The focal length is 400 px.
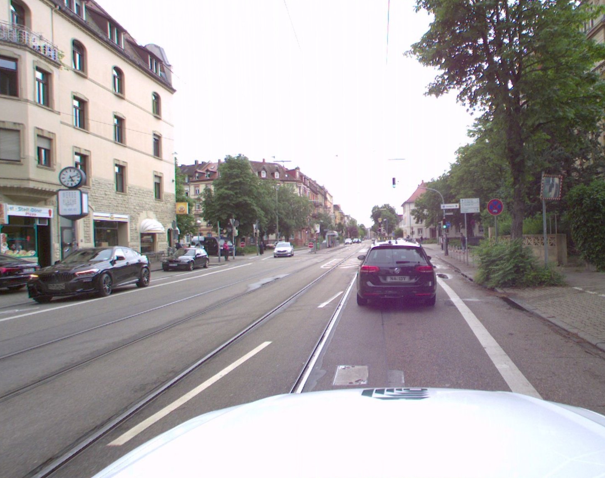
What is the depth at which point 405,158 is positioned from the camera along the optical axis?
1404 inches

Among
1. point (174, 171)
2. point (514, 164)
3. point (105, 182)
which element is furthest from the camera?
point (174, 171)

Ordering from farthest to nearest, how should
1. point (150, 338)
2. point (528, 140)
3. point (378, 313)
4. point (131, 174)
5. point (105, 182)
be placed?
point (131, 174) → point (105, 182) → point (528, 140) → point (378, 313) → point (150, 338)

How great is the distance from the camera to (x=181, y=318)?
29.4 feet

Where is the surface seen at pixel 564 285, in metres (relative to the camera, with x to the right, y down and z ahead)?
(7.42, 1.33, 10.15)

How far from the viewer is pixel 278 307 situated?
9693 millimetres

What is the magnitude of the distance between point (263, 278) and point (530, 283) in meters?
10.6

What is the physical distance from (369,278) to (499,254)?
607 centimetres

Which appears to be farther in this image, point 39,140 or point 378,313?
point 39,140

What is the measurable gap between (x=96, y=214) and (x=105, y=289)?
16.5 meters

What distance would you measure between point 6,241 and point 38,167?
152 inches

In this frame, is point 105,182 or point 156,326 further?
point 105,182

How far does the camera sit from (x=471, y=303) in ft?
29.4

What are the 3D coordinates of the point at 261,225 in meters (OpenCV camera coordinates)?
(-5.29, -1.90, 61.67)

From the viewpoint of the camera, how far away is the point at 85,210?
21.2m

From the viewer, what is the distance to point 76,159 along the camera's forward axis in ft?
93.6

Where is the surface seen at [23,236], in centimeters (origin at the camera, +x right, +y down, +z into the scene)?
(-1481, -13, 2625)

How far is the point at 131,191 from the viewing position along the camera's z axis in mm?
33448

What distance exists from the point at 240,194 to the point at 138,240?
2316cm

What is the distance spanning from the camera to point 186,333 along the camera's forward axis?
292 inches

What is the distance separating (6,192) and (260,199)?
3583 centimetres

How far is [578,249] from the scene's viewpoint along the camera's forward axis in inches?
521

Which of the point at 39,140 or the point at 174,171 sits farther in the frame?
the point at 174,171
